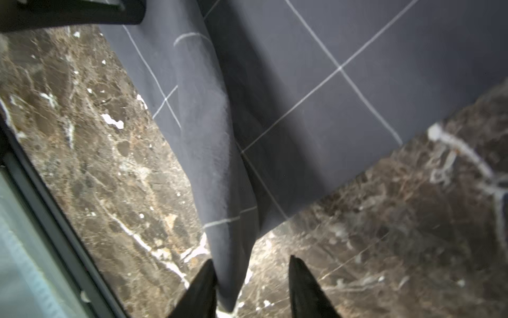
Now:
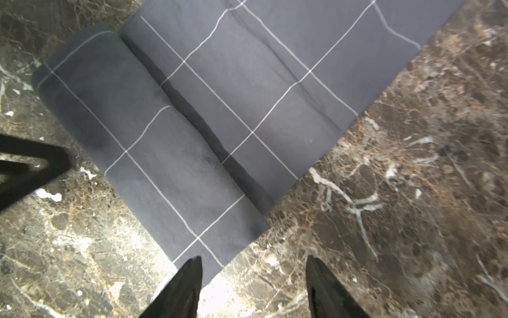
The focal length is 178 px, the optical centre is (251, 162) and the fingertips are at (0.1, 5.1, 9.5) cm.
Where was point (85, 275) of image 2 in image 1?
[145, 202]
